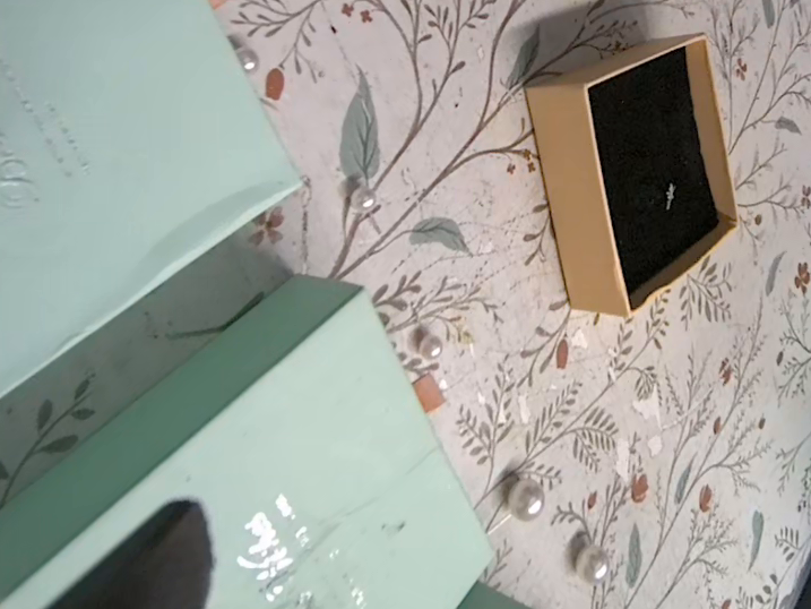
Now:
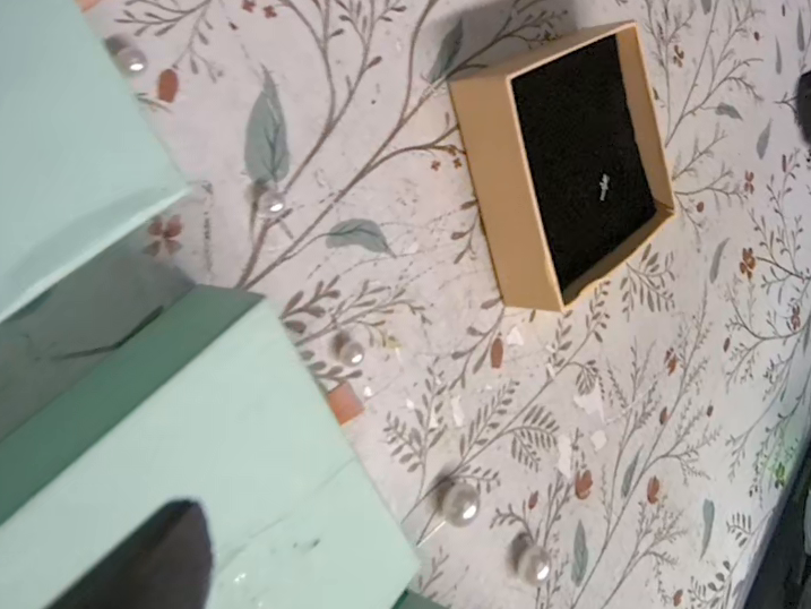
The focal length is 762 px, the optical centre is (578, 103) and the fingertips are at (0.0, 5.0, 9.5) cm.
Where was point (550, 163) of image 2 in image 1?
[621, 171]
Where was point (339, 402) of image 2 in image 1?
[424, 392]
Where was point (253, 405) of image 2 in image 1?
[350, 389]
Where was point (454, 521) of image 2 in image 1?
[519, 515]
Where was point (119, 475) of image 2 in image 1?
[229, 449]
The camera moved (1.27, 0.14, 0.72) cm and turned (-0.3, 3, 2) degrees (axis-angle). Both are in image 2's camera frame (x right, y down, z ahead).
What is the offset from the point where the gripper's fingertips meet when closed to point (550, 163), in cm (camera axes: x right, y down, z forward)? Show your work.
Same point in image 1: (621, 171)
Lens distortion: small
With the camera's turn undone = (621, 171) rotated by (0.3, -3, -2) degrees = (583, 166)
Disparity in x = 583 - 550 = 33 px
Pixels from centre = 583 - 578 = 5 px
Depth = (focal length * move right - pixels from centre * move ahead) / disparity = (762 * 1.27 - 5 * 0.72) / 33 = (967.74 - 3.6) / 33 = 964.14 / 33 = 29.2 cm
Right of the camera: about -1.1 cm
Down from the camera: about 2.1 cm
From the fingertips = (right, down, depth) - fingertips = (-1.1, 2.1, 29.2) - (0.0, 5.0, 9.5) = (-1.1, -2.9, 19.7) cm
Would the fingertips close on that exact spot? no
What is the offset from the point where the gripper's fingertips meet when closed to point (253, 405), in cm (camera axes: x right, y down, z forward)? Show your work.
Same point in image 1: (350, 389)
Lens distortion: small
With the camera's turn undone = (350, 389) rotated by (0.3, -3, -2) degrees = (317, 398)
Disparity in x = 317 - 253 = 64 px
Pixels from centre = 317 - 578 = -261 px
Depth = (focal length * move right - pixels from centre * move ahead) / disparity = (762 * 1.27 - (-261) * 0.72) / 64 = (967.74 - (-187.92)) / 64 = 1155.66 / 64 = 18.1 cm
Right of the camera: about -7.7 cm
Down from the camera: about 6.7 cm
From the fingertips = (right, down, depth) - fingertips = (-7.7, 6.7, 18.1) - (0.0, 5.0, 9.5) = (-7.7, 1.7, 8.6) cm
Would the fingertips close on that exact spot? no
